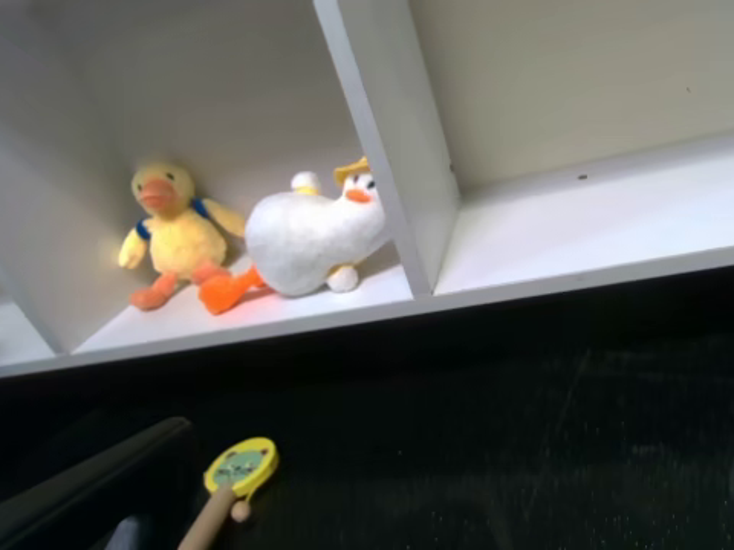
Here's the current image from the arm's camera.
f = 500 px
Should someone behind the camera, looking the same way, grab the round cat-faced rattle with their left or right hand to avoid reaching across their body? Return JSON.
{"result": "left"}
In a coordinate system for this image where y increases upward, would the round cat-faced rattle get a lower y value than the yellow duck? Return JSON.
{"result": "yes"}
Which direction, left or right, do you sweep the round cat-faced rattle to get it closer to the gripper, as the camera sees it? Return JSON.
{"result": "right"}
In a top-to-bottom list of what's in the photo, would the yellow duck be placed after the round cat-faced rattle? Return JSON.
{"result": "no"}
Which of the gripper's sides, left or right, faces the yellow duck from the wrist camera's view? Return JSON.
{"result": "left"}
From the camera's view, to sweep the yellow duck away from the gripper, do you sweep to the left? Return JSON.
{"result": "yes"}
